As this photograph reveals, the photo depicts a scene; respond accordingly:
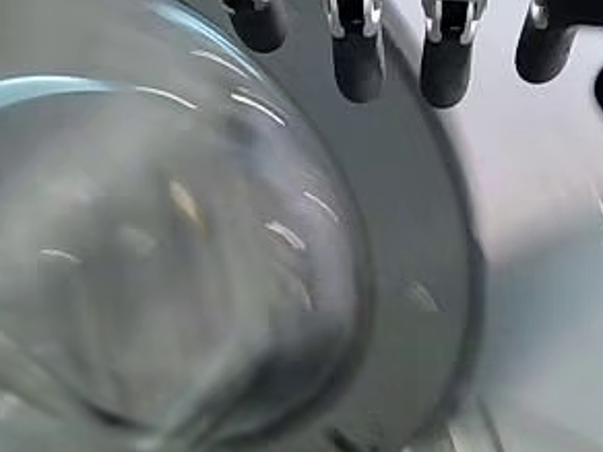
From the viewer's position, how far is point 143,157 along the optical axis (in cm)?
29.2

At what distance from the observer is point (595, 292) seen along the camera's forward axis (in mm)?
324

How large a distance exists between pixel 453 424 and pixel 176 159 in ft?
0.72

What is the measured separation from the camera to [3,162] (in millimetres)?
300

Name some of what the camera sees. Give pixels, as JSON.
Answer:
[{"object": "glass bowl", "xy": [29, 269]}]

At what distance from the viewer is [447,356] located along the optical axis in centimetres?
30.9

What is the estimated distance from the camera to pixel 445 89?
0.542ft

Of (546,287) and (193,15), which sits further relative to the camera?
(546,287)

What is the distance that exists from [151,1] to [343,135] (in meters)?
0.09

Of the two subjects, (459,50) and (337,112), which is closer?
(459,50)

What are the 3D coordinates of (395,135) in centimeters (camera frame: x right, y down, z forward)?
(3.9, -3.7, 25.9)

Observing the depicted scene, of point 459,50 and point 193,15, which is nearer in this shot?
point 459,50

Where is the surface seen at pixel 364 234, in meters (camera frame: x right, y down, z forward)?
(0.029, 0.004, 0.292)

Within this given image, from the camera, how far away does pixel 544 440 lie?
1.122ft

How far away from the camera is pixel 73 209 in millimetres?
305

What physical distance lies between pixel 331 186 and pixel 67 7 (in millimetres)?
125

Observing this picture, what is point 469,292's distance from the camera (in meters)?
0.29

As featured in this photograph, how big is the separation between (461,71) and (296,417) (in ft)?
0.85
